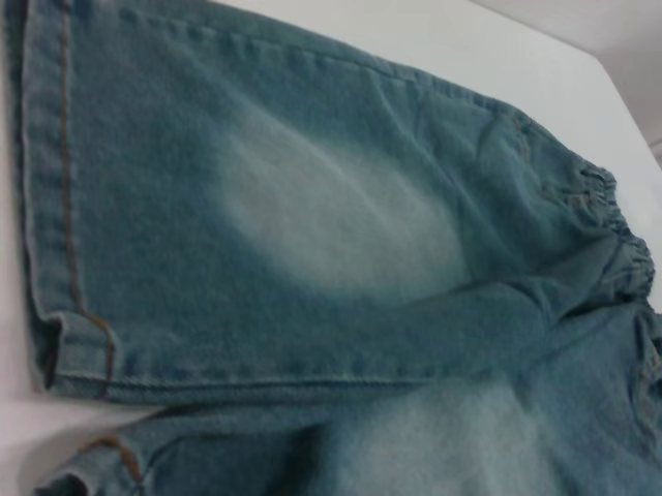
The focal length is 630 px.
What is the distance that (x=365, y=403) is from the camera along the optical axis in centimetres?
26.3

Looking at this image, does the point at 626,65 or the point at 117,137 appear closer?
the point at 117,137

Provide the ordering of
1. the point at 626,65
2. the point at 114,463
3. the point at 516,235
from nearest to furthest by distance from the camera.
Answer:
1. the point at 114,463
2. the point at 516,235
3. the point at 626,65

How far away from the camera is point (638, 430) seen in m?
0.41

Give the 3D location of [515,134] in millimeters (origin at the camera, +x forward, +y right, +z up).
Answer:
(484, 146, 89)

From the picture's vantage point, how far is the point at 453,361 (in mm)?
273

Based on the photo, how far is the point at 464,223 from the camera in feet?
1.28

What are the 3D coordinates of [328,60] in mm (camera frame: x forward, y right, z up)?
(361, 3, 109)

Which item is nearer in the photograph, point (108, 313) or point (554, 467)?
point (108, 313)

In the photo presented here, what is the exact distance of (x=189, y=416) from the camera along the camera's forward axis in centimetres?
19.7

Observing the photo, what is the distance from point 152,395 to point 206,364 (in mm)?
23

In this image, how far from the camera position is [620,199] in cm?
62.1

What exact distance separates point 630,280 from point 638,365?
0.06 meters

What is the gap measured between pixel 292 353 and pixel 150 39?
154 millimetres

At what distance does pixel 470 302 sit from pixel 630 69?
69.8 cm

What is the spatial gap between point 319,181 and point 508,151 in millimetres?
201

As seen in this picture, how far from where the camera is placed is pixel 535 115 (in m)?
0.57

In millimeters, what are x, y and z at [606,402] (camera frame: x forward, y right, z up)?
(399, 177, -95)

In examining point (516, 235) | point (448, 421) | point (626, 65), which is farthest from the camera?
point (626, 65)

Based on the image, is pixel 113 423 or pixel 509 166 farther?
pixel 509 166

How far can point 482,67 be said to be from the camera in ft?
1.76

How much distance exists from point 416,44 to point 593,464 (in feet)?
1.01

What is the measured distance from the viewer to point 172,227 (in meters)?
0.24
